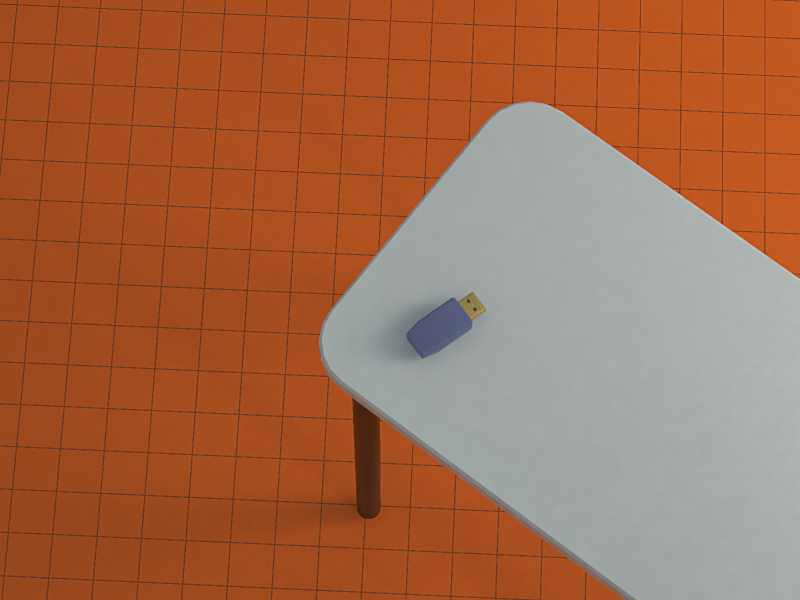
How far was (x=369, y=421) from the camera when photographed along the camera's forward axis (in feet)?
3.187

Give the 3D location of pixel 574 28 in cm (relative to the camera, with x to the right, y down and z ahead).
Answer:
(7.8, -12.1, 118.2)

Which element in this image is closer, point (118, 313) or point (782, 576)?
point (782, 576)

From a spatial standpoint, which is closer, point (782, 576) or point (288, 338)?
point (782, 576)

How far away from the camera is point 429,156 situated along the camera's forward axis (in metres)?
1.162

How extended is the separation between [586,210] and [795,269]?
24.1 cm

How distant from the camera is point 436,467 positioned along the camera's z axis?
43.96 inches

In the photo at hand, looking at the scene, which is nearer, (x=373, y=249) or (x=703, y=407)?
(x=703, y=407)

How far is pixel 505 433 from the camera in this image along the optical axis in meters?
0.904

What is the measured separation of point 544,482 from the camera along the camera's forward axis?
2.948 feet

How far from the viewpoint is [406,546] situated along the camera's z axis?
3.627ft

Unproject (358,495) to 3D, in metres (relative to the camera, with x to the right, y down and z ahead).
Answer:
(-0.017, 0.080, 1.080)

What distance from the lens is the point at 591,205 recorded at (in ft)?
3.055

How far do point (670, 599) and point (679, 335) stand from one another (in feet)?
0.305

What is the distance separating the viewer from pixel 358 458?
1.024 metres
